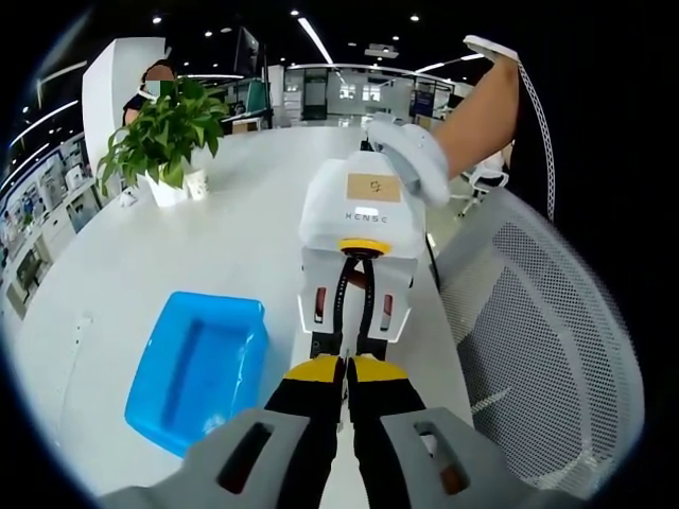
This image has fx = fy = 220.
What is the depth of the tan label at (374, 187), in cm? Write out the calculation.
True span ≈ 2.4 cm
Endpoints: (347, 185), (399, 189)
Span in pixels = √((399 − 347)² + (189 − 185)²) = 52 px
Depth = focal length × true span ÷ span in pixels = 220 × 2.4 ÷ 52 = 10.2 cm
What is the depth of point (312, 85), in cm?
461.7
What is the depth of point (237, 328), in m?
0.23
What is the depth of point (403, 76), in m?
4.36
